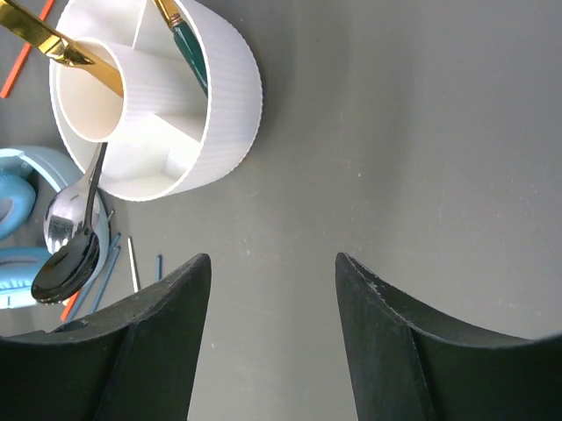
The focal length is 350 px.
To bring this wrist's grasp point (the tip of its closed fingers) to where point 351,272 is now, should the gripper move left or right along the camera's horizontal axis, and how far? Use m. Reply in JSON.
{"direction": "right", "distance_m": 0.028}

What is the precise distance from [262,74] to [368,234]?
0.160 metres

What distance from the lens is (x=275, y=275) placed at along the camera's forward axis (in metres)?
0.328

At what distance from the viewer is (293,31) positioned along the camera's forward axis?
271 millimetres

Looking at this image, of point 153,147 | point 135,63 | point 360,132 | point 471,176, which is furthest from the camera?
point 153,147

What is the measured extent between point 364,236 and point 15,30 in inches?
10.44

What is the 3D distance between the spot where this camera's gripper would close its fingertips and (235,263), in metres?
0.202

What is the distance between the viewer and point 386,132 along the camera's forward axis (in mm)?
258

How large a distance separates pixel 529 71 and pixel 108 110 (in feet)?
0.921

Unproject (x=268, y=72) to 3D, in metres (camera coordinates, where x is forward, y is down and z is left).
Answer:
(0.287, -0.118, 0.011)

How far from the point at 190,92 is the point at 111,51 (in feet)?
0.202

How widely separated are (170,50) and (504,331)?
31.7 centimetres

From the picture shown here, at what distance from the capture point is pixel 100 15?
0.251 metres

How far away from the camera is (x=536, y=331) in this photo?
9.65 inches

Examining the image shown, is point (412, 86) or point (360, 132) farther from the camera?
point (360, 132)

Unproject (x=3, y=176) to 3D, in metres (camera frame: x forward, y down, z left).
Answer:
(0.395, -0.043, 0.323)

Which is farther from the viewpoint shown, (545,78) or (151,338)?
(545,78)

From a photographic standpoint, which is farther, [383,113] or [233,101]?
[383,113]

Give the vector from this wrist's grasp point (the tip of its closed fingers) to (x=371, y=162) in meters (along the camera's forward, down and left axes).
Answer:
(0.119, -0.060, -0.074)

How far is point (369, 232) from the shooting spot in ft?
0.923

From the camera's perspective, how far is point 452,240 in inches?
10.07

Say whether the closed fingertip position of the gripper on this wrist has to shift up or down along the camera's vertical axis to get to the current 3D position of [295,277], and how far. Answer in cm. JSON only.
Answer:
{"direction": "down", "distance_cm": 3.9}

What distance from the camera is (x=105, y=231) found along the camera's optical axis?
15.69 inches

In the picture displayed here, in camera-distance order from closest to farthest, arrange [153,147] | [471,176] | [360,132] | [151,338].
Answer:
1. [151,338]
2. [471,176]
3. [360,132]
4. [153,147]

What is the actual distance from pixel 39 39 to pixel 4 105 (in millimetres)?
335

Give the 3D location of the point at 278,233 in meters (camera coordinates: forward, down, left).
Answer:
(0.317, 0.019, 0.002)

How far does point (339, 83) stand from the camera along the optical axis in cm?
26.5
